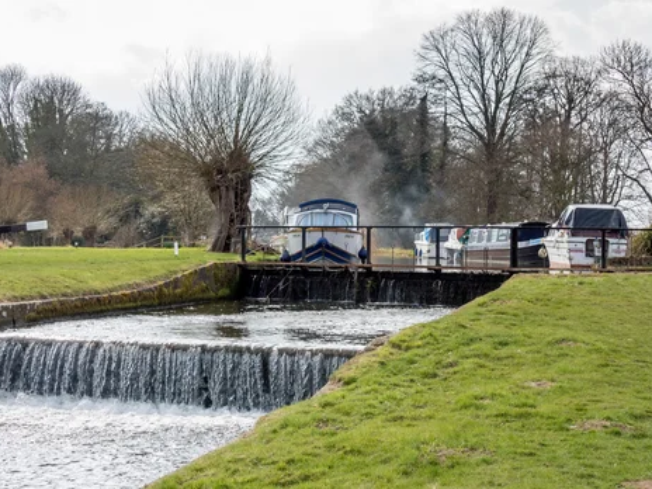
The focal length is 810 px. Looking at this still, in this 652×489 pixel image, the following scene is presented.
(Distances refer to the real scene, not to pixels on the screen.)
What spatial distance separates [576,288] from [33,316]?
34.7 feet

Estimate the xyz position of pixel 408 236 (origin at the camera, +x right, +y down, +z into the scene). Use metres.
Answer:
(5.82, -0.55, 57.79)

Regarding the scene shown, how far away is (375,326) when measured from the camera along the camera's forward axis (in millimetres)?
16216

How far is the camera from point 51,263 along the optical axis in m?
22.1

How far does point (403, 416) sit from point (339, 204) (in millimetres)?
21902

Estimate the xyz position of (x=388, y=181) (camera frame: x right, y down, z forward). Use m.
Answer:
(4.35, -4.35, 56.71)

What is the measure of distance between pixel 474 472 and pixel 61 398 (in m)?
8.69

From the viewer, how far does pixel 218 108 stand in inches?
1252

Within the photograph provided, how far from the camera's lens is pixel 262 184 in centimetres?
3497

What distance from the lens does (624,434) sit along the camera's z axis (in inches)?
252

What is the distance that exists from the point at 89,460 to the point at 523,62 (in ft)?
126

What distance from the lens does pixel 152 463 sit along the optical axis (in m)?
8.56

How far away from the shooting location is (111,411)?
11651mm

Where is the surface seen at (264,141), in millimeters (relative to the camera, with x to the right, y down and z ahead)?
(-2437, -4116, 32442)

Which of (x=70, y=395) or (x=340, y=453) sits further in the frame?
(x=70, y=395)

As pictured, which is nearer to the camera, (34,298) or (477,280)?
(34,298)

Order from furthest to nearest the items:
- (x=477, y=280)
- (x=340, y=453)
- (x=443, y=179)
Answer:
(x=443, y=179) → (x=477, y=280) → (x=340, y=453)

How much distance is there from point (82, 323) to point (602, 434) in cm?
1230

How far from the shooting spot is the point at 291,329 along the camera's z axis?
51.8 feet

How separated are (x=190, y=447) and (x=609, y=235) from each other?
16.4 m

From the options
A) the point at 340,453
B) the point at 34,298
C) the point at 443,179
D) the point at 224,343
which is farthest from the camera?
the point at 443,179

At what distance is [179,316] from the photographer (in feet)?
59.6

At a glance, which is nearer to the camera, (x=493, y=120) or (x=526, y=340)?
(x=526, y=340)
